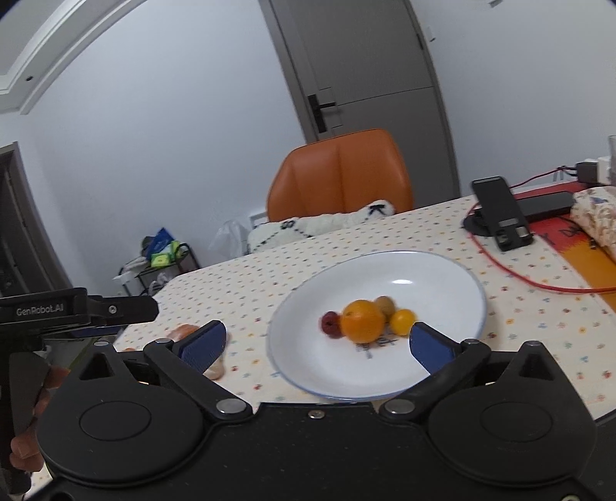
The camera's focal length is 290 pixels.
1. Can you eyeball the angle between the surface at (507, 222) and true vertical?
51 deg
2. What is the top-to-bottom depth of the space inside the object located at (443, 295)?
34 mm
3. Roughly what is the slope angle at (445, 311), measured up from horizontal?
30 deg
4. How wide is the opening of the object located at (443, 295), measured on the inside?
192 mm
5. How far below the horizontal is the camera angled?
23 deg
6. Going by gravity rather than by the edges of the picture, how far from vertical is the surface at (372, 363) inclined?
90 deg
